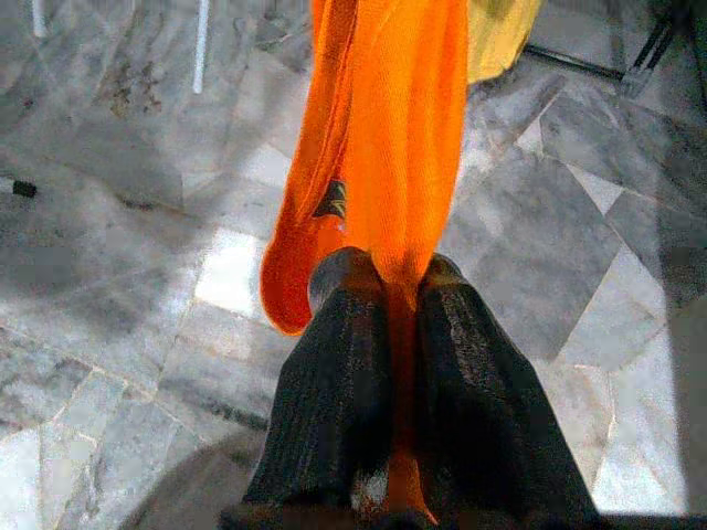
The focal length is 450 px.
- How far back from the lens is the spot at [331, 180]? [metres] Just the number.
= 0.162
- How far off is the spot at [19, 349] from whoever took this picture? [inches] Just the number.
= 27.1
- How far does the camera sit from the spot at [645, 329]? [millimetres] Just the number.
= 824
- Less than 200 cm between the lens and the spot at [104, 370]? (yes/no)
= Yes.
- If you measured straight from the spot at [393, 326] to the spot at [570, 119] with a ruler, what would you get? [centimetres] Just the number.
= 108.6
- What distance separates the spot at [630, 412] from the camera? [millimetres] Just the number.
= 766
